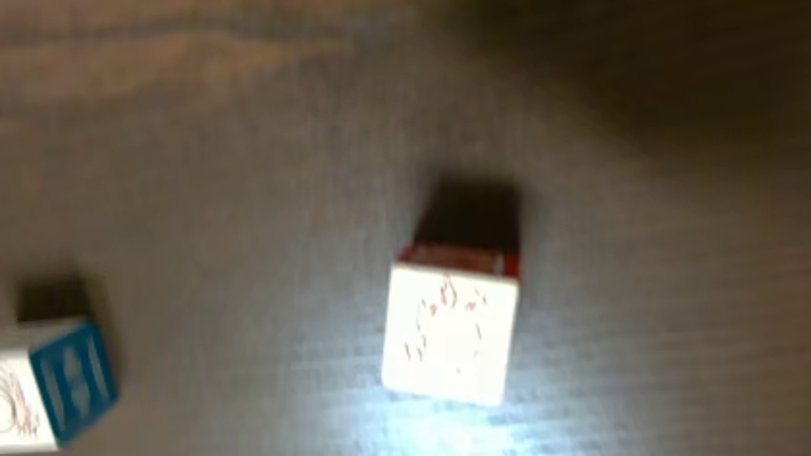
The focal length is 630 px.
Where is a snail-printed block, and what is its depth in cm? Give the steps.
Location: (455, 287)
Opposite edges: (387, 314), (511, 331)
Size in the image = √((511 − 387)² + (331 − 314)²) = 125 px
True size ≈ 2.9 cm
Depth = focal length × true size ÷ size in the image = 630 × 2.9 ÷ 125 = 14.6 cm
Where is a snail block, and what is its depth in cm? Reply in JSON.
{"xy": [31, 380], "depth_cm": 17.1}
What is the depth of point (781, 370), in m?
0.164
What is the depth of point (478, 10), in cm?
15.3
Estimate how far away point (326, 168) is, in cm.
17.1
